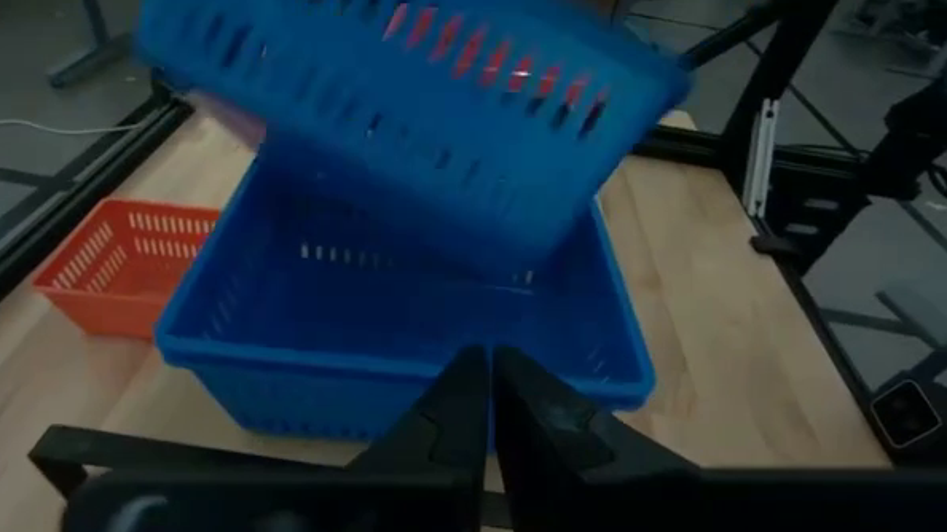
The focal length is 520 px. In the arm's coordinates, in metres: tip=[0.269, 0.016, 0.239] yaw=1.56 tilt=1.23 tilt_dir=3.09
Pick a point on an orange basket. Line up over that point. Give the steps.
Orange basket: at (110, 276)
Spot straight below the gripper: below the image
Offset right in the image ≈ -0.273 m
Offset up in the image ≈ 0.263 m
Image right, in the arm's axes = (cos(yaw), sin(yaw)) = (cos(1.56), sin(1.56)) = (0.011, 1.000)
Image up, in the arm's axes = (-sin(yaw), cos(yaw)) = (-1.000, 0.011)
Move = offset right × image right + offset up × image up = -0.273 × (0.011, 1.000) + 0.263 × (-1.000, 0.011) = (-0.266, -0.270) m
Goal = tip + move = (0.269, 0.016) + (-0.266, -0.270) = (0.003, -0.254) m
Distance to move = √((-0.266)² + (-0.270)²) = 0.379 m
Lined up before moving (within 0.02 m)? 0.379 ≥ 0.02, so no
